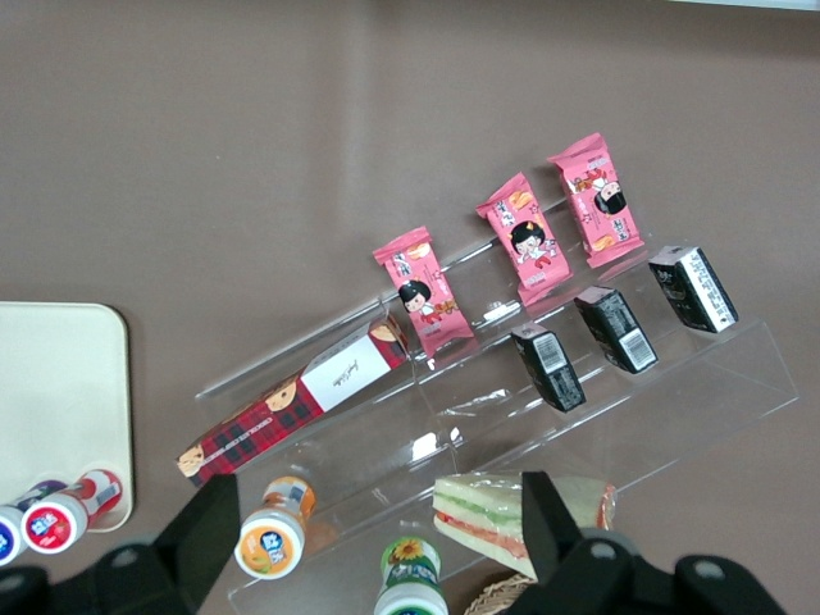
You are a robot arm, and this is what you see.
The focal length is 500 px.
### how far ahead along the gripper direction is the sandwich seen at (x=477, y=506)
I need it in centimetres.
21.4 centimetres

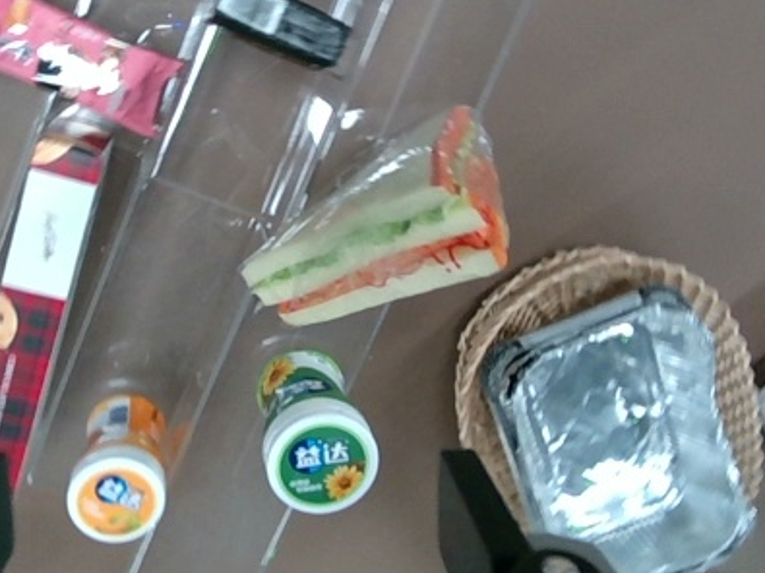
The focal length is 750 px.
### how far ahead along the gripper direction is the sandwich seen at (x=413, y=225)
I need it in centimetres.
17.4 centimetres

